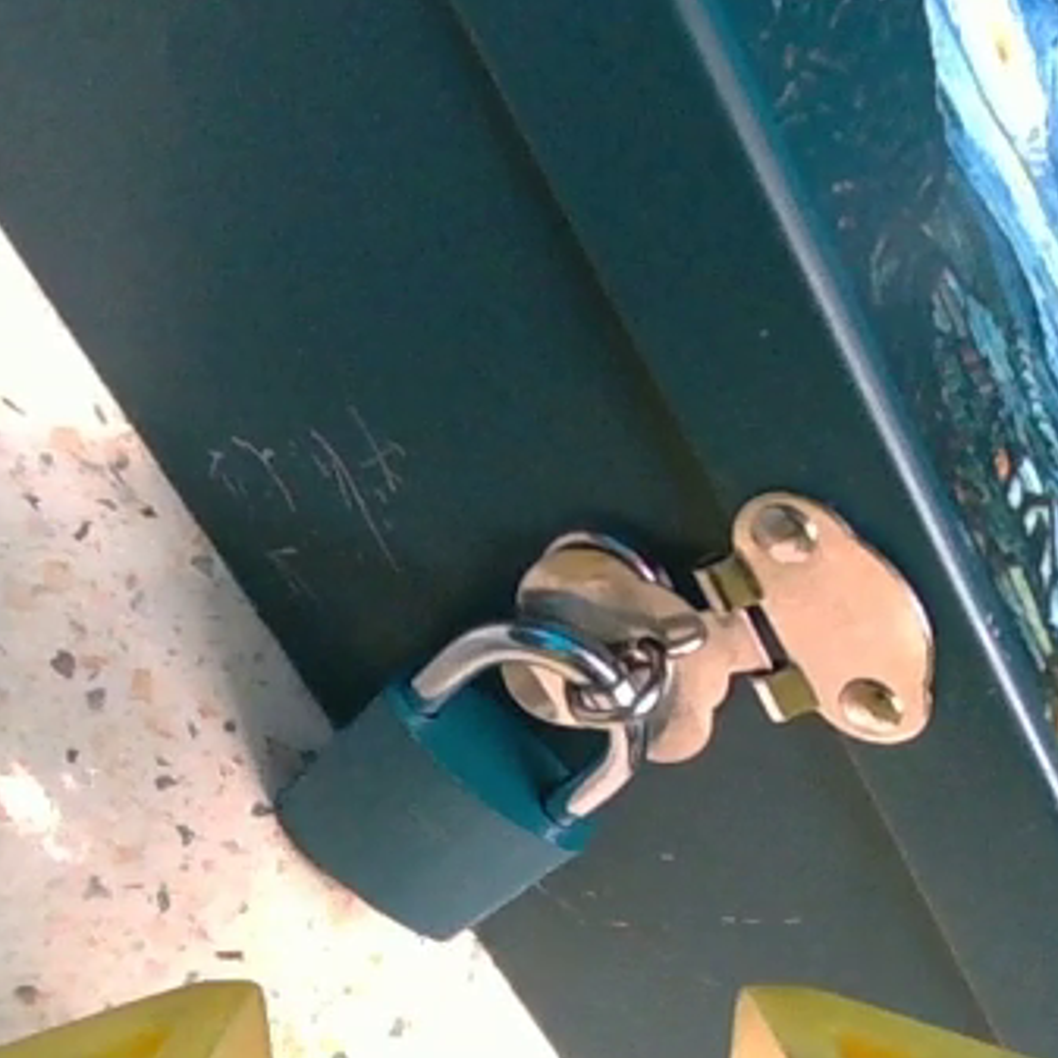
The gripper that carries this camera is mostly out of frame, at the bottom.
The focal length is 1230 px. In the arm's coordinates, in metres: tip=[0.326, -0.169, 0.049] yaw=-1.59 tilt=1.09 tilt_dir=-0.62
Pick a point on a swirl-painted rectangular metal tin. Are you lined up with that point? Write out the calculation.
Swirl-painted rectangular metal tin: at (202, 161)
Spot straight below the gripper: (206, 1042)
Gap right in the image ≈ -0.028 m
Gap up in the image ≈ 0.070 m
Image right, in the arm's axes = (cos(yaw), sin(yaw)) = (cos(-1.59), sin(-1.59)) = (-0.019, -1.000)
Image up, in the arm's axes = (-sin(yaw), cos(yaw)) = (1.000, -0.019)
Move = gap right × image right + gap up × image up = -0.028 × (-0.019, -1.000) + 0.070 × (1.000, -0.019) = (0.071, 0.027) m
Goal = tip + move = (0.326, -0.169) + (0.071, 0.027) = (0.397, -0.142) m
Distance to move = √(0.071² + 0.027²) = 0.076 m
Lined up (within 0.02 m)? 0.076 ≥ 0.02, so no
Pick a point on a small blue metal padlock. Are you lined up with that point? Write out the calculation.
Small blue metal padlock: at (441, 817)
Spot straight below the gripper: (206, 1042)
Gap right in the image ≈ 0.009 m
Gap up in the image ≈ 0.021 m
Image right, in the arm's axes = (cos(yaw), sin(yaw)) = (cos(-1.59), sin(-1.59)) = (-0.019, -1.000)
Image up, in the arm's axes = (-sin(yaw), cos(yaw)) = (1.000, -0.019)
Move = gap right × image right + gap up × image up = 0.009 × (-0.019, -1.000) + 0.021 × (1.000, -0.019) = (0.021, -0.009) m
Goal = tip + move = (0.326, -0.169) + (0.021, -0.009) = (0.347, -0.178) m
Distance to move = √(0.021² + (-0.009)²) = 0.023 m
Lined up (within 0.02 m)? 0.023 ≥ 0.02, so no
